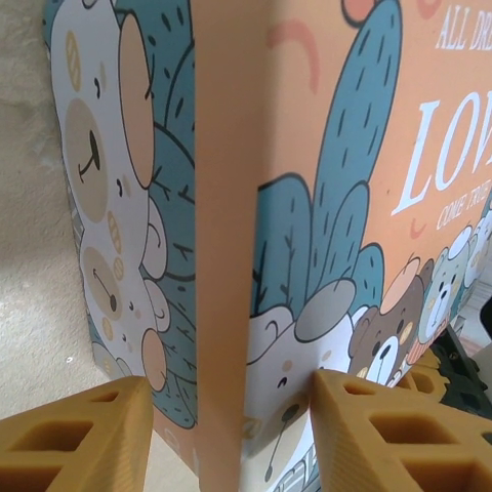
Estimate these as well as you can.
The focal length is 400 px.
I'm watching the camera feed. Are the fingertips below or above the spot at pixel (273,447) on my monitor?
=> Above.
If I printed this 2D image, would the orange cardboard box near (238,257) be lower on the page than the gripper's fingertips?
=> No.
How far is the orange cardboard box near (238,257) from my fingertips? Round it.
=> 2 inches.
